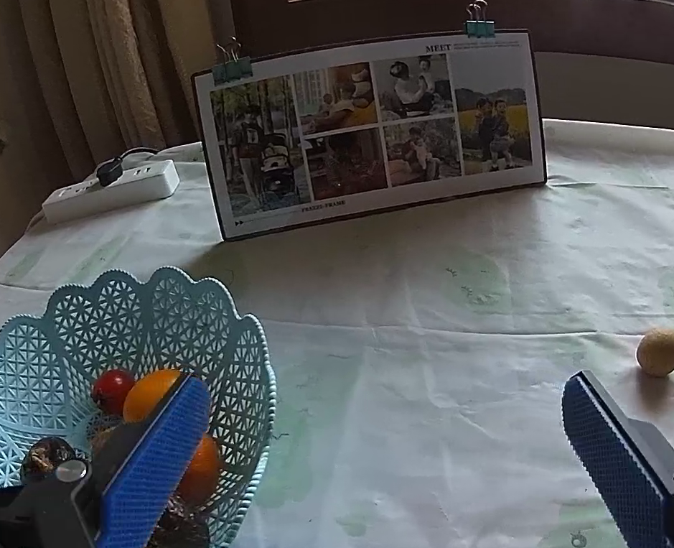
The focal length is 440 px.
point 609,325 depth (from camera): 225 mm
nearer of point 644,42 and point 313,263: point 313,263
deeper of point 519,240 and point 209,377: point 519,240
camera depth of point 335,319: 272 mm
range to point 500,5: 587 mm
